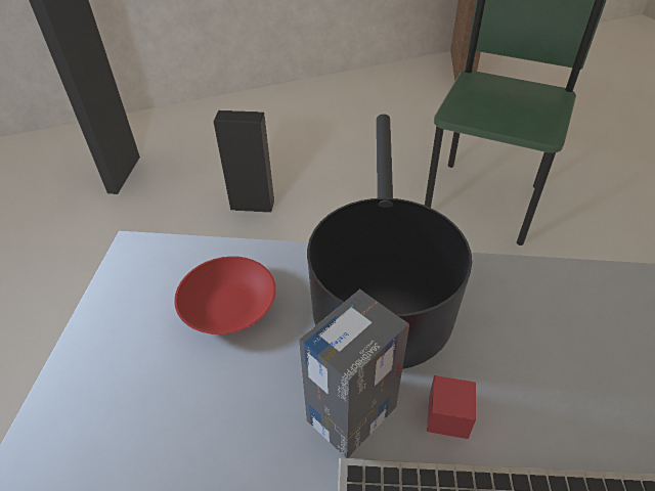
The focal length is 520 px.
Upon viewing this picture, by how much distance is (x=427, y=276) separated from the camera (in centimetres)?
75.5

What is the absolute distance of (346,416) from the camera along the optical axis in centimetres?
50.8

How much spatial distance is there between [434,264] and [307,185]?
1.614 meters

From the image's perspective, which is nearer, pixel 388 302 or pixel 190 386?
pixel 190 386

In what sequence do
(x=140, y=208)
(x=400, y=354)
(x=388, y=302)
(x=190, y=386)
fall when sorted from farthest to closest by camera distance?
(x=140, y=208)
(x=388, y=302)
(x=190, y=386)
(x=400, y=354)

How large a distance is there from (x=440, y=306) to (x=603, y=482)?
24.0 cm

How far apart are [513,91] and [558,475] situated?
1689 mm

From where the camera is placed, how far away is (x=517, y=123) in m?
1.801

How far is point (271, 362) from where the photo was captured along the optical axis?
663 mm

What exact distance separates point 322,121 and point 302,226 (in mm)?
792

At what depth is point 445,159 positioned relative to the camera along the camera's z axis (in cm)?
243.3

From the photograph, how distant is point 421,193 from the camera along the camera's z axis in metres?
2.258

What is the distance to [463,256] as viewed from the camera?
0.659 meters

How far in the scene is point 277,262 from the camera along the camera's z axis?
30.91 inches

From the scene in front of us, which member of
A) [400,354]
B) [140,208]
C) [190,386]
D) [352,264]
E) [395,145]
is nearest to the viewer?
[400,354]

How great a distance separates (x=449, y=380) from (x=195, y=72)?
254.6cm

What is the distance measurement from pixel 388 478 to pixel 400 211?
33.9cm

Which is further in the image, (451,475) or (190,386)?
(190,386)

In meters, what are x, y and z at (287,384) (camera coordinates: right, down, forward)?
(-0.050, 0.170, 0.641)

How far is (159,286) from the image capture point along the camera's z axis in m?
0.755

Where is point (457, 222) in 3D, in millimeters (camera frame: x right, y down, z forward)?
(531, -94, 2127)

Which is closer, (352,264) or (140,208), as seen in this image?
(352,264)

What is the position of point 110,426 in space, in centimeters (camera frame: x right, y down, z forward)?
(-25.2, 21.0, 60.6)
